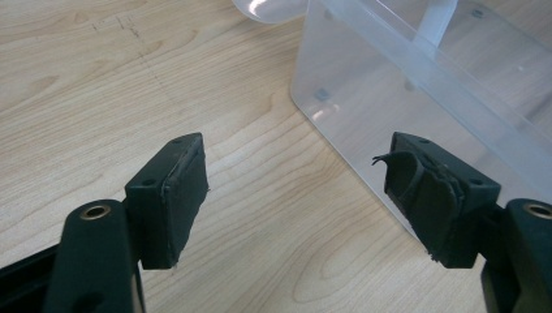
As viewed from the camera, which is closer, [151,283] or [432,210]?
[432,210]

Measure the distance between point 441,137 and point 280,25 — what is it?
0.196m

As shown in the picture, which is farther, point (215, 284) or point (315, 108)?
point (315, 108)

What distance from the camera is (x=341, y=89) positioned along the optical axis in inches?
6.99

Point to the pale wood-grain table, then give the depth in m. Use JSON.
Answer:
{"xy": [98, 85], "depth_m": 0.211}

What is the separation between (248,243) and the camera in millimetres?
171

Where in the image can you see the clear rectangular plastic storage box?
(418, 78)

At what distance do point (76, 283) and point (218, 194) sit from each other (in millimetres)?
134

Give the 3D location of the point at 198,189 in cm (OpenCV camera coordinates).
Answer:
(-2.6, 1.1, 9.4)

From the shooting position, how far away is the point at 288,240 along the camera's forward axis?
0.575 feet

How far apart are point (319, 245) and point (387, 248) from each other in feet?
0.147

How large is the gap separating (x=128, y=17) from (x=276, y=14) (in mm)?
135

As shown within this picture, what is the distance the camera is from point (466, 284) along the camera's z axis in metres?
0.176

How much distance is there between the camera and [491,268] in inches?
2.69

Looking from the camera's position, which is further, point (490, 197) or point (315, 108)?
point (315, 108)

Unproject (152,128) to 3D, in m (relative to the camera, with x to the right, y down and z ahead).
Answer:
(-0.087, -0.020, 0.200)

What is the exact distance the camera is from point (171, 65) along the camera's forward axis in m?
0.230

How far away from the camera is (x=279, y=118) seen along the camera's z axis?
0.220 metres

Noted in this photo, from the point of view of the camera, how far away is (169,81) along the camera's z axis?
0.223 meters
